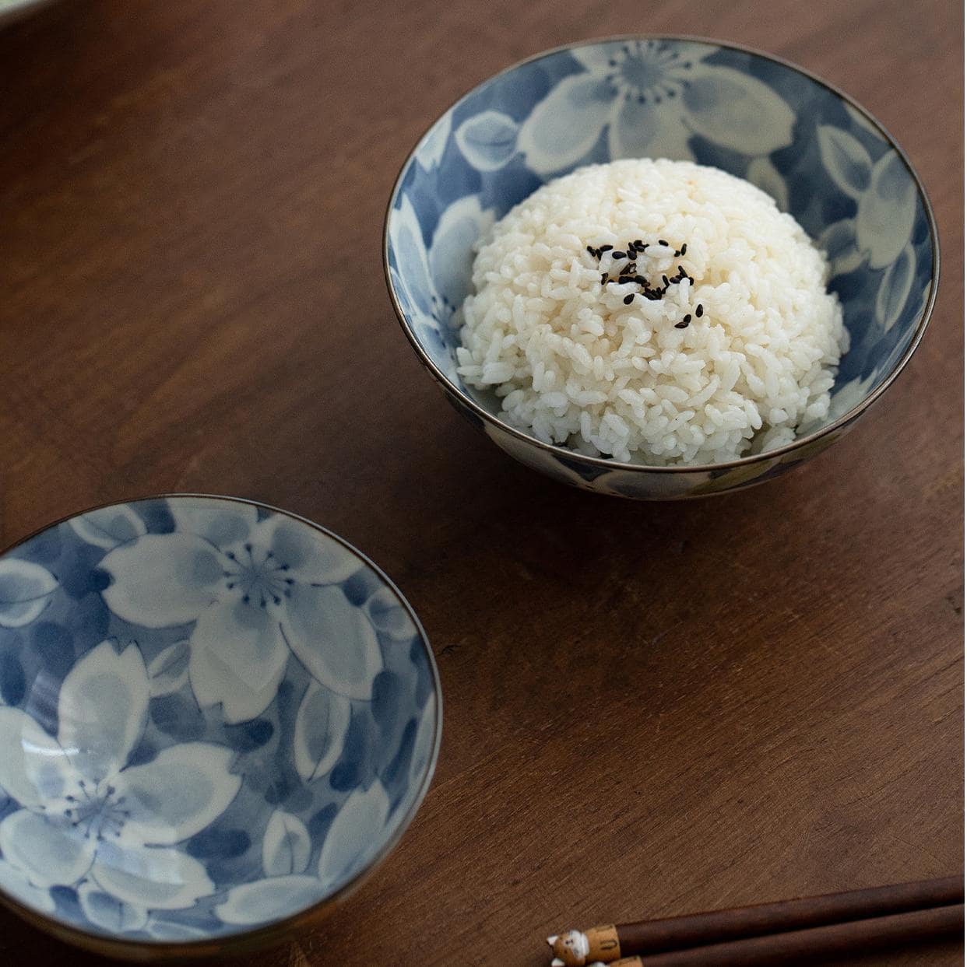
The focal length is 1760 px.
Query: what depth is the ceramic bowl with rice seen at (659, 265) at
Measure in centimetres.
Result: 38.7 cm.
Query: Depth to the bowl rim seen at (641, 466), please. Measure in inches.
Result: 14.2 in.
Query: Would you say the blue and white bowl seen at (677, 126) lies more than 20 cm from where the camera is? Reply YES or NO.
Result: YES.
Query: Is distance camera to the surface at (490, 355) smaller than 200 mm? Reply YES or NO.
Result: NO.
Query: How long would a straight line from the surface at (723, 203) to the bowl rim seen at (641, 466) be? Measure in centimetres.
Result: 7.5 cm.
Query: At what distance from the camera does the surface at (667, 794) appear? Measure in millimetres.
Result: 367 mm.
